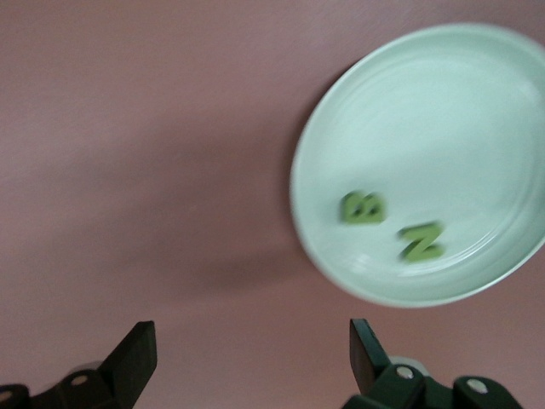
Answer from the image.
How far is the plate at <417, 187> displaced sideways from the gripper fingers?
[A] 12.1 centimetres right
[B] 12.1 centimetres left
A

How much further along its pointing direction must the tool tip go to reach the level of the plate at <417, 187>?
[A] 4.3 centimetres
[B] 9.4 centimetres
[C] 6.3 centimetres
B

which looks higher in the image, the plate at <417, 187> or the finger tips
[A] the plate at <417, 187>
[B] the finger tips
A

